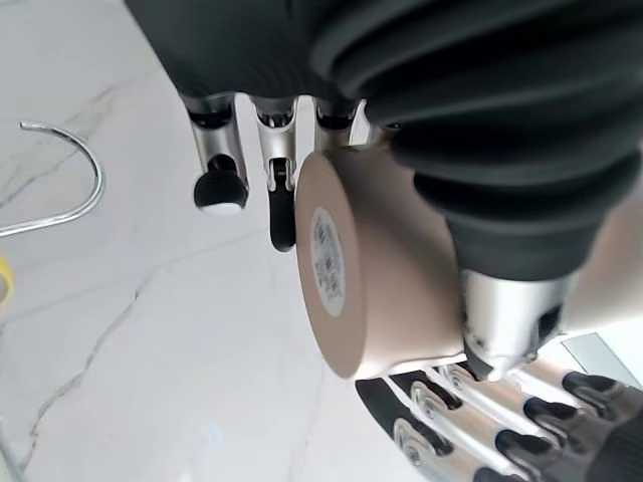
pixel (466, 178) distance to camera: 6.4 cm
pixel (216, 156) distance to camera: 12.0 cm
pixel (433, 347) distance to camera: 9.9 cm
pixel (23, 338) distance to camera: 53.5 cm
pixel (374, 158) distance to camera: 9.7 cm
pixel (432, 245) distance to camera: 9.3 cm
